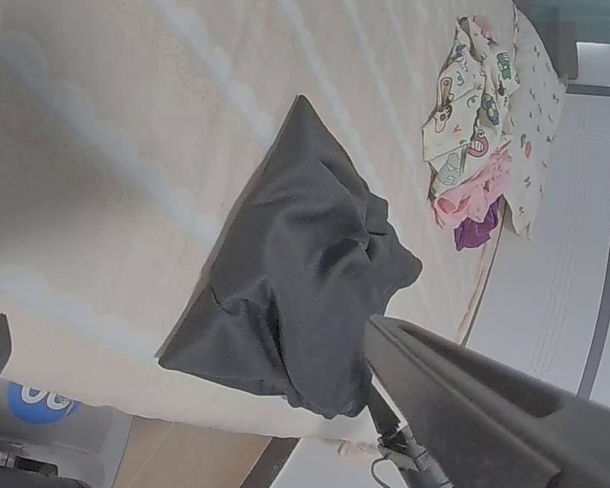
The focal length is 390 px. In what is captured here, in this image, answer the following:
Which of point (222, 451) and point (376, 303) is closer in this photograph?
point (376, 303)

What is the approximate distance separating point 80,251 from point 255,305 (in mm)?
114

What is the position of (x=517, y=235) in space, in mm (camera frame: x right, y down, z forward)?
(748, -1, 1373)

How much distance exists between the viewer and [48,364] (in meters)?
0.168

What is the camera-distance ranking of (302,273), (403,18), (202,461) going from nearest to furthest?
(302,273), (403,18), (202,461)

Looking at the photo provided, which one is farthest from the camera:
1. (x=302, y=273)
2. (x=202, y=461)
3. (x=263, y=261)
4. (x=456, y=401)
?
(x=202, y=461)

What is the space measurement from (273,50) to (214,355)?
195 mm

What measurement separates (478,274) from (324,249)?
1.160 metres

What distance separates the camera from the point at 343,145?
344mm

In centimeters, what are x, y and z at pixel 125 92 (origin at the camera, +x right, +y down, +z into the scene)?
(-8.0, -6.8, 15.4)

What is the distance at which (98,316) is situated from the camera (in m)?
0.181

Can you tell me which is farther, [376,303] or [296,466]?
[296,466]

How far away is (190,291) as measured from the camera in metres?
0.231

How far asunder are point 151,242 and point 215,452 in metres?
1.192

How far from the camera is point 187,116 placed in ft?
0.622

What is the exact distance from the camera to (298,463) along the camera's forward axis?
1326 mm

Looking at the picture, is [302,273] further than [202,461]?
No

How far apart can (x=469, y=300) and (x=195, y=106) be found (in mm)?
1292

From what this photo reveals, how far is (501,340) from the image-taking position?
1.272m

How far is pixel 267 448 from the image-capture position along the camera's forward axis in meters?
1.399

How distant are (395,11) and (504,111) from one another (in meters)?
0.357

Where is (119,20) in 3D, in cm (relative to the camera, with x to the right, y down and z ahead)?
(-7.9, -9.8, 13.9)

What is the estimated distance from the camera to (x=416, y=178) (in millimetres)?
538
